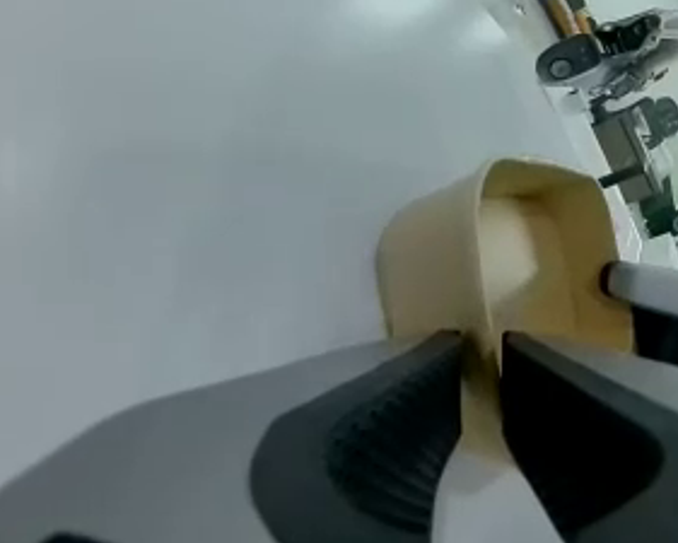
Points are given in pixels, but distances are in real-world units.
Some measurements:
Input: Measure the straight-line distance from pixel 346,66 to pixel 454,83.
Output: That's roughly 97 millimetres.
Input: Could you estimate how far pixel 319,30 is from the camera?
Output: It's 159 millimetres away.
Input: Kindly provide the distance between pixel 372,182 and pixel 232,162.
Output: roughly 63 millimetres
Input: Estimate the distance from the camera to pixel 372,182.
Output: Roughly 165 millimetres from the viewpoint.
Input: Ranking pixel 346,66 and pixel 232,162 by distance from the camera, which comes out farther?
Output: That's pixel 346,66.
